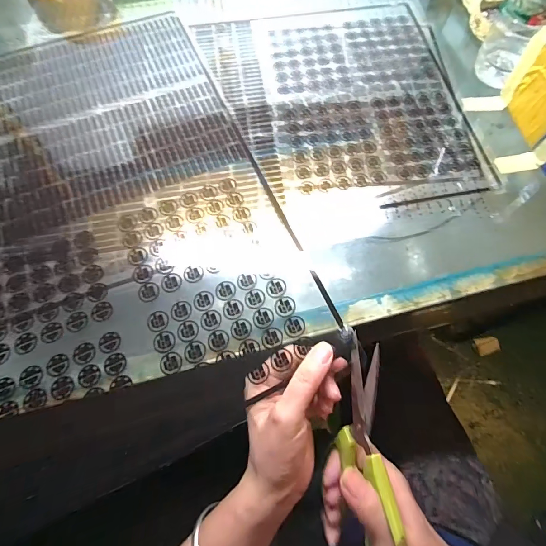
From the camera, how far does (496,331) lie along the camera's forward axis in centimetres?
104.3

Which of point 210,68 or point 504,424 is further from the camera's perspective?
point 504,424

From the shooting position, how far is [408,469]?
44.5 centimetres

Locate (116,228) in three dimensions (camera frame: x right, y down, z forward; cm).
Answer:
(-14.8, -4.6, 35.0)

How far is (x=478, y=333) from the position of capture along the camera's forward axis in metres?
1.06

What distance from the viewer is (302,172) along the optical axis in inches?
14.16

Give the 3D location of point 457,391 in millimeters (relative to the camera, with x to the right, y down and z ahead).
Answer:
(551, 345, 1038)

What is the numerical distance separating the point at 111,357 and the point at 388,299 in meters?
0.24

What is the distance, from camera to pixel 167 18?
45.5 centimetres

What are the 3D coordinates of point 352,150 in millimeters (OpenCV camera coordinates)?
(88, -136, 368)

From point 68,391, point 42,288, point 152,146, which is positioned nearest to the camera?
point 68,391

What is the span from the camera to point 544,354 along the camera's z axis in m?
0.99

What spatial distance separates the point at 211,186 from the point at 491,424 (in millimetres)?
1104

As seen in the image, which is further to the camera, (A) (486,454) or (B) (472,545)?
(A) (486,454)

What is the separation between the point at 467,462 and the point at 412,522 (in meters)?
0.26

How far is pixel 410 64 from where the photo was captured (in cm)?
41.1

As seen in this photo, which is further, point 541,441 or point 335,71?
point 541,441

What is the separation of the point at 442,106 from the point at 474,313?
0.83 meters

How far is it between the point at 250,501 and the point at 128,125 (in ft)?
1.25

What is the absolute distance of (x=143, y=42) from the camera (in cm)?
44.3

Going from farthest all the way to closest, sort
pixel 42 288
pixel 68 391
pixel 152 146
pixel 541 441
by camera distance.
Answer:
pixel 541 441 > pixel 152 146 > pixel 42 288 > pixel 68 391

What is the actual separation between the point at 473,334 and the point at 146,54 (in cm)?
110.6

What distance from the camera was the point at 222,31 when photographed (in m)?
0.45
